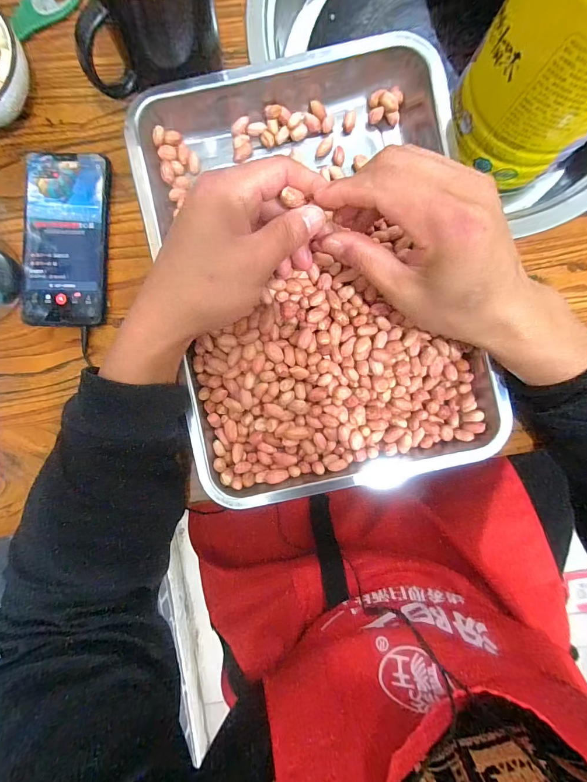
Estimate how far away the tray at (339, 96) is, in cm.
30.9
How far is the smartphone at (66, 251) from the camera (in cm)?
32.5
